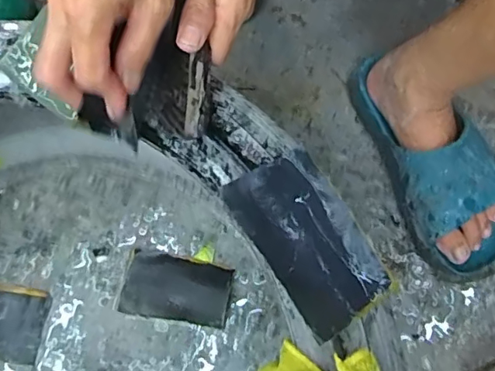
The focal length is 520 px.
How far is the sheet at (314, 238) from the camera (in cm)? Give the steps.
Edges: (257, 167), (359, 314)
Actual size ~ 11.5 cm
Size in the image = sqrt((359 - 257)**2 + (314 - 167)**2) = 179 px
Distance = focal length * actual size / size in the image = 520 * 11.5 / 179 = 33.4 cm
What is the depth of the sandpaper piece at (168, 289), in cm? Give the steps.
Edges: (124, 282), (230, 298)
Actual size ~ 11.5 cm
Size in the image = sqrt((230 - 124)**2 + (298 - 282)**2) = 107 px
Distance = focal length * actual size / size in the image = 520 * 11.5 / 107 = 55.9 cm
